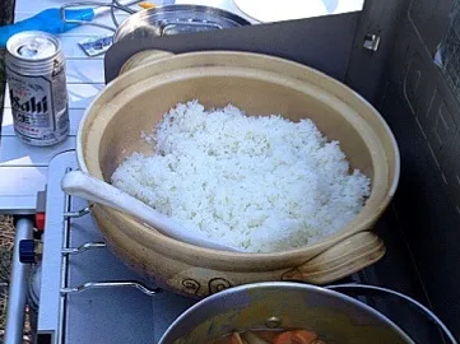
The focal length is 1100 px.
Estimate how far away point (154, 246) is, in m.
0.95
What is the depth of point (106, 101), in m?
1.05
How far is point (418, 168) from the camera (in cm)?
105.2
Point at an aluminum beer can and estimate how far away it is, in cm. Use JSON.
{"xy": [37, 88], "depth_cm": 117.1}
